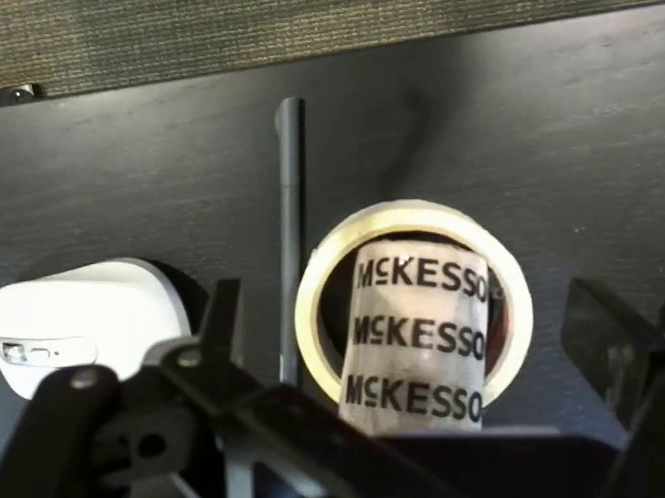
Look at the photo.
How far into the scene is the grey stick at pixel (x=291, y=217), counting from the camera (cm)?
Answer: I'd say 26.5 centimetres.
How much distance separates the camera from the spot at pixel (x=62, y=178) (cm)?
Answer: That's 27.5 centimetres.
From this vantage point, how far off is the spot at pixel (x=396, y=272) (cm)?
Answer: It's 21.8 centimetres away.
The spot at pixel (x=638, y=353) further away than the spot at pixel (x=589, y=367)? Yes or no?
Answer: no
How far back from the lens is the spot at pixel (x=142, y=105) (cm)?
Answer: Depth: 26.7 centimetres.
